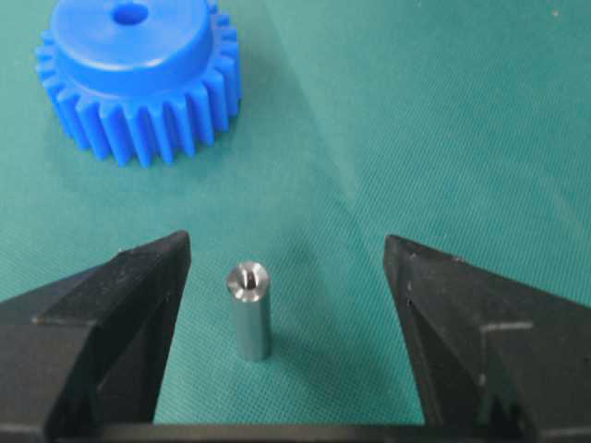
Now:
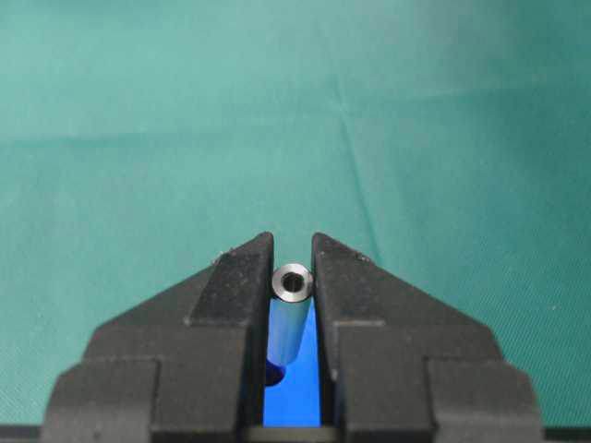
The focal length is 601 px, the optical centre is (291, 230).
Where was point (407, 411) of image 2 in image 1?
on the gripper
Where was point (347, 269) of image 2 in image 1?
on the gripper
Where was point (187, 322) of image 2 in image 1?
on the gripper
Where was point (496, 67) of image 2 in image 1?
out of view
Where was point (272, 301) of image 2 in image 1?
moved
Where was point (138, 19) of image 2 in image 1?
out of view
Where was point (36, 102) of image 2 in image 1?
out of view
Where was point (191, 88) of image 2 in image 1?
out of view
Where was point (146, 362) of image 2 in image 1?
on the gripper
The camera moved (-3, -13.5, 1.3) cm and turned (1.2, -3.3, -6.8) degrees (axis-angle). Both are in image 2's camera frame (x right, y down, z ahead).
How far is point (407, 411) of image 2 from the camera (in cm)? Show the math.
Same point in image 1: it moves with the camera, so can't triangulate
Depth by eye ≈ 7.8 cm
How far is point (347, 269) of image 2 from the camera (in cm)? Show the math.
Same point in image 1: it moves with the camera, so can't triangulate
Depth by eye ≈ 12.2 cm
